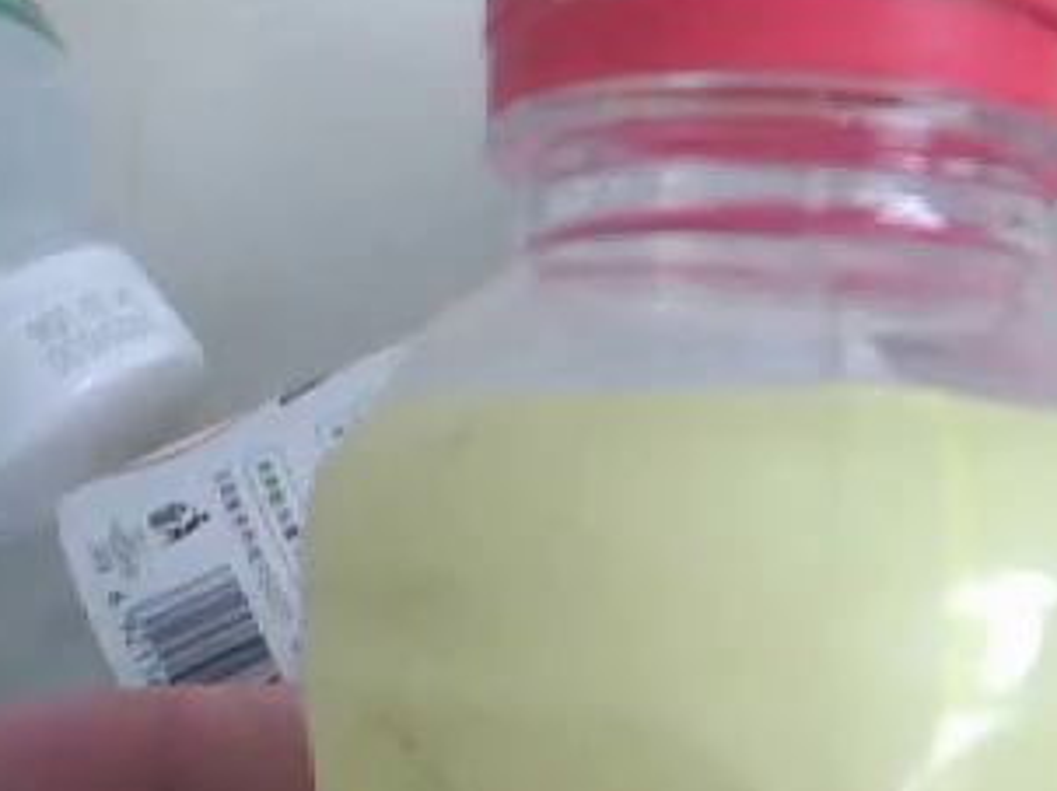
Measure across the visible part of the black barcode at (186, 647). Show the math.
True size ~ 1.4 cm
Edges: (144, 666), (256, 617)
Size in the image = sqrt((256 - 144)**2 + (666 - 617)**2) = 122 px
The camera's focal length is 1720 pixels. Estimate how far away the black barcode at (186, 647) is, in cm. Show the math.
Depth = focal length * true size / size in the image = 1720 * 1.4 / 122 = 19.7 cm
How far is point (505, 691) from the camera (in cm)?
8.6
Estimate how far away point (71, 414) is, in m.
0.221
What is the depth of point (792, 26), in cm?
9.1
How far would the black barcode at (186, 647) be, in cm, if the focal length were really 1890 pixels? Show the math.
Depth = focal length * true size / size in the image = 1890 * 1.4 / 122 = 21.7 cm
